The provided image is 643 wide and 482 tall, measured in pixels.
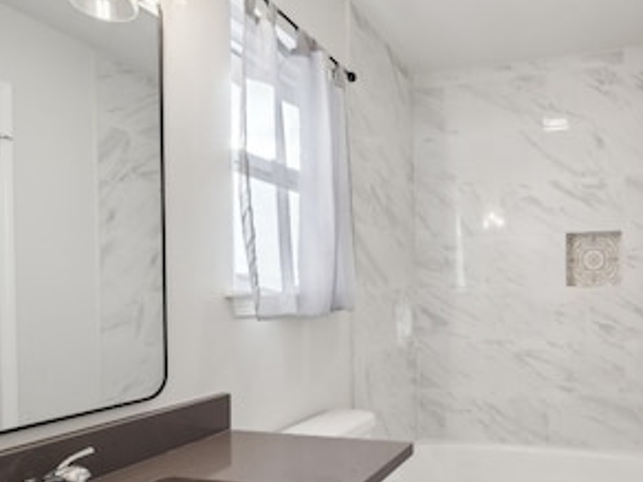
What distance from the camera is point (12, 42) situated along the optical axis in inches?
47.9

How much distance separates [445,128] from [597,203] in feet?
3.26

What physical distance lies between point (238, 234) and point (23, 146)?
65 centimetres

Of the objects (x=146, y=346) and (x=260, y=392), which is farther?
(x=260, y=392)

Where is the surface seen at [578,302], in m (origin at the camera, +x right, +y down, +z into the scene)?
(1.42, 0.34, 2.74)

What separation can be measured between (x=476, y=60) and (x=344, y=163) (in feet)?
4.39

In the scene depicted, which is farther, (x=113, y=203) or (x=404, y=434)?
(x=404, y=434)

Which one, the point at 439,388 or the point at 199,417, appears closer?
the point at 199,417

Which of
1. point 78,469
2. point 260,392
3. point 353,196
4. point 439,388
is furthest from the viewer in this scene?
point 439,388

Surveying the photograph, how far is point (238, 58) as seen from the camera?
70.1 inches

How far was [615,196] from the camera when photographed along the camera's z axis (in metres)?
2.68

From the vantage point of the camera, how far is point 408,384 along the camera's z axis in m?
3.00

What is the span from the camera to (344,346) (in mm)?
2342

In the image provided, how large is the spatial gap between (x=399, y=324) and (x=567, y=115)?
149 centimetres

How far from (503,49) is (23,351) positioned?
8.52 feet

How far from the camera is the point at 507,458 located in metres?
2.75

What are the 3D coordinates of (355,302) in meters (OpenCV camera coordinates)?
(0.18, 0.28, 2.48)

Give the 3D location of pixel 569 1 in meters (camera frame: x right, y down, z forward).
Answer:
(1.12, -1.08, 2.33)

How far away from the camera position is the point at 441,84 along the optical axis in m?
3.23

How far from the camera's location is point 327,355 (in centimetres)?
219

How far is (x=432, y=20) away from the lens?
2653mm

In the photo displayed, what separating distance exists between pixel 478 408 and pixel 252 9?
2.29 meters

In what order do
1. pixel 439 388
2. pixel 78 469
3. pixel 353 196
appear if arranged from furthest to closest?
pixel 439 388, pixel 353 196, pixel 78 469
